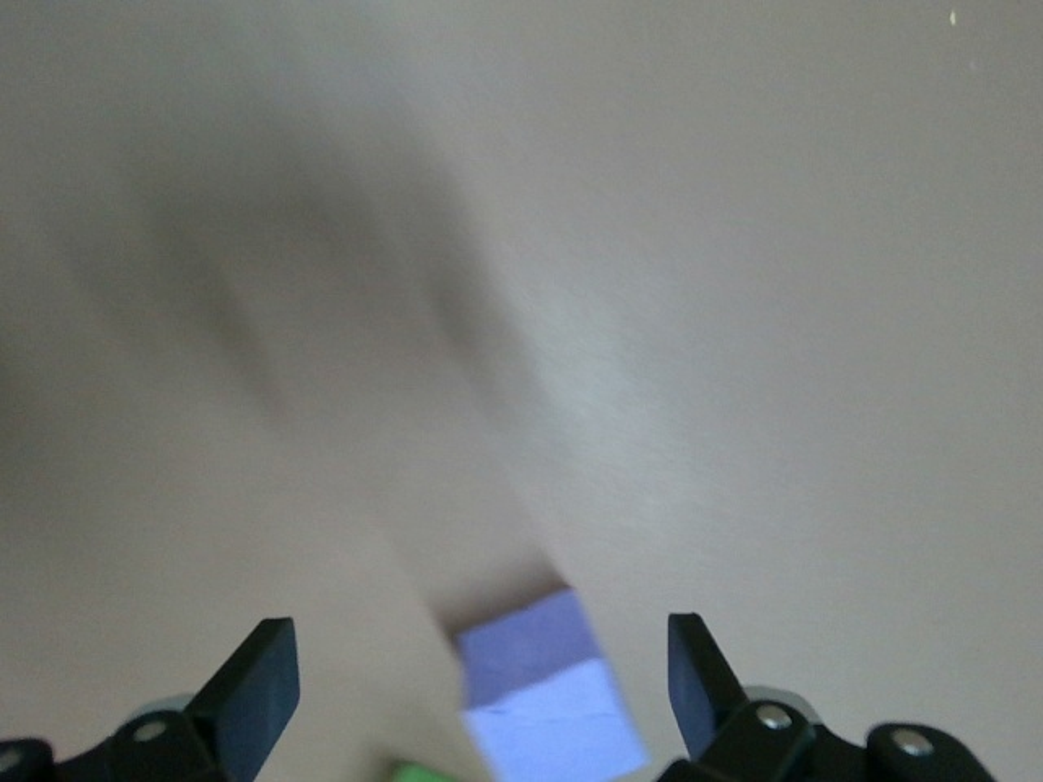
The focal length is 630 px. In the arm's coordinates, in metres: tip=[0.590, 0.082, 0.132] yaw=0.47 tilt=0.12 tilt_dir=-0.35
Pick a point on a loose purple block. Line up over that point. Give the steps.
Loose purple block: at (546, 693)
Going straight down, the gripper lands at: (475, 463)
Gap right in the image ≈ 0.026 m
Gap up in the image ≈ -0.079 m
Image right, in the arm's axes = (cos(yaw), sin(yaw)) = (cos(0.47), sin(0.47)) = (0.892, 0.453)
Image up, in the arm's axes = (-sin(yaw), cos(yaw)) = (-0.453, 0.892)
Move = gap right × image right + gap up × image up = 0.026 × (0.892, 0.453) + (-0.079) × (-0.453, 0.892) = (0.059, -0.059) m
Target = tip + move = (0.590, 0.082) + (0.059, -0.059) = (0.649, 0.023) m
Length of the move = √(0.059² + (-0.059)²) = 0.083 m
Lined up before the move (within 0.02 m)? 0.083 ≥ 0.02, so no
